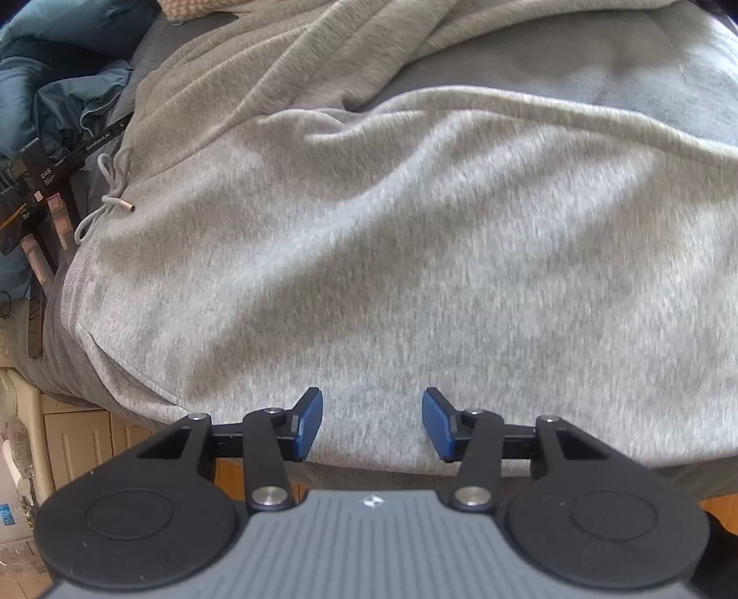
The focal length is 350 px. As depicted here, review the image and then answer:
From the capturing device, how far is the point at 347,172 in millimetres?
184

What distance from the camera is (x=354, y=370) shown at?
6.92 inches

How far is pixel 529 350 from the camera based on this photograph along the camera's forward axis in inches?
5.93

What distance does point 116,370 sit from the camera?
8.99 inches

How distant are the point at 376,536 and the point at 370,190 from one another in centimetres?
16.1

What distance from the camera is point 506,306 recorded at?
0.155m

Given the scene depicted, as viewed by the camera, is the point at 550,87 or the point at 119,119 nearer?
the point at 550,87

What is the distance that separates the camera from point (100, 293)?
0.241 metres

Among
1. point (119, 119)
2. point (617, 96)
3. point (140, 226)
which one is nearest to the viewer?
point (617, 96)

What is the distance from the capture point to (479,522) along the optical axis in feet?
0.173

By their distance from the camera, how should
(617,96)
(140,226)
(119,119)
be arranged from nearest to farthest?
(617,96)
(140,226)
(119,119)

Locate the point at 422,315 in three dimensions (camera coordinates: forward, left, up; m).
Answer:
(0.166, -0.025, 0.000)

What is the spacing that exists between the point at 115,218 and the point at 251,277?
0.199 m

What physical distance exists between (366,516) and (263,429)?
0.146ft

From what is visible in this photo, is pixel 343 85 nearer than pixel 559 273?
No

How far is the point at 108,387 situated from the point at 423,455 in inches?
10.04

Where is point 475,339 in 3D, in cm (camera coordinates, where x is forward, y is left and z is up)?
(15.9, -4.9, -1.1)

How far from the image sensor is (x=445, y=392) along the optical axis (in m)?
0.163

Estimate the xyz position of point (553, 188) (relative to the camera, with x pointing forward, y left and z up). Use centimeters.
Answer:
(14.6, -9.0, 6.3)

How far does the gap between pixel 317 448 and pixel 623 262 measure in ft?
0.621

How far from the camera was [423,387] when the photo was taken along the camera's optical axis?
166mm

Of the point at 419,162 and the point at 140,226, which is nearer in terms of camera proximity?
the point at 419,162

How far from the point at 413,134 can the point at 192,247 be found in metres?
0.166
